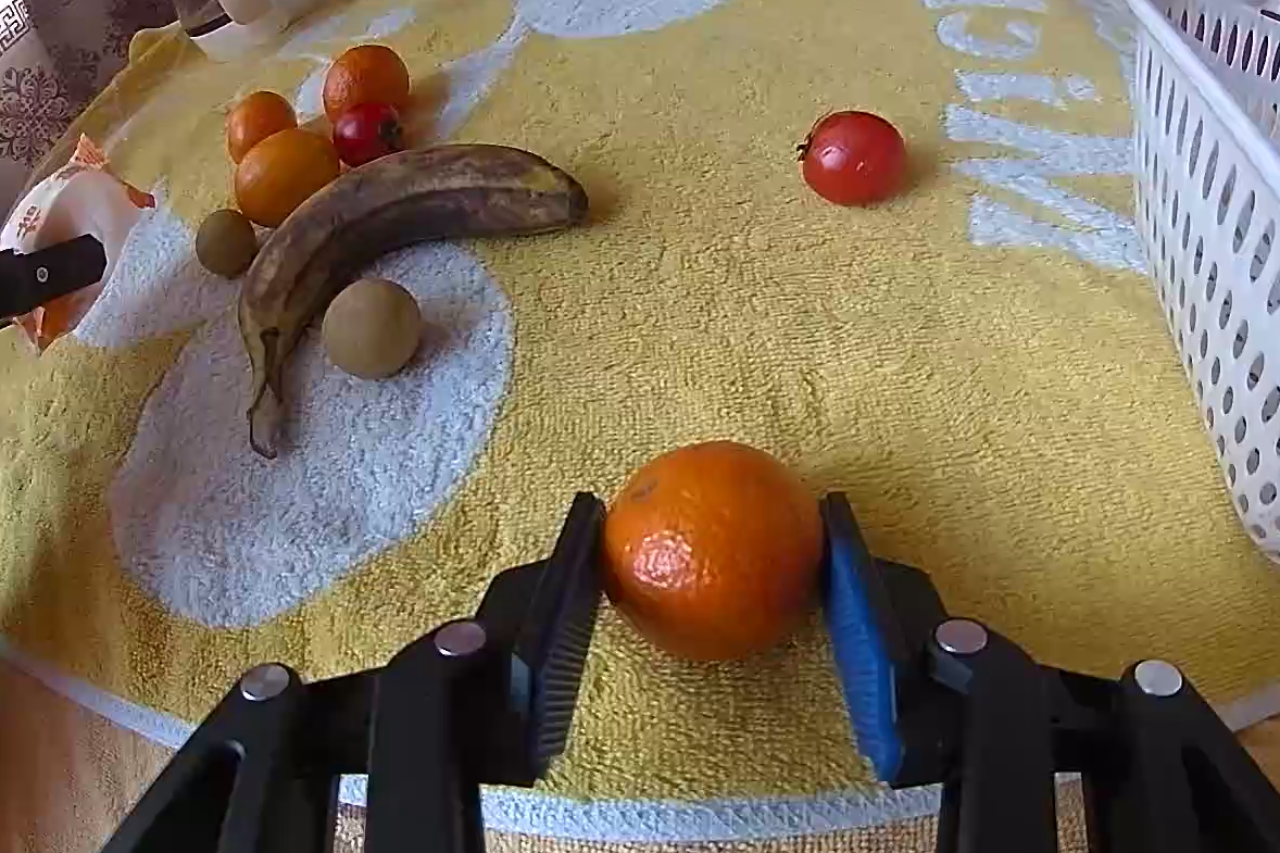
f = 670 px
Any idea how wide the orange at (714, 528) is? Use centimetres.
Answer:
3.5 centimetres
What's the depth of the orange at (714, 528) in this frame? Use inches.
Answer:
3.9 inches
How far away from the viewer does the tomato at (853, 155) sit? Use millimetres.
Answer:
174 millimetres
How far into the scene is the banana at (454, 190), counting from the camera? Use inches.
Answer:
7.2 inches
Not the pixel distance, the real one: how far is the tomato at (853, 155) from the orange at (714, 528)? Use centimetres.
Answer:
11.6 centimetres
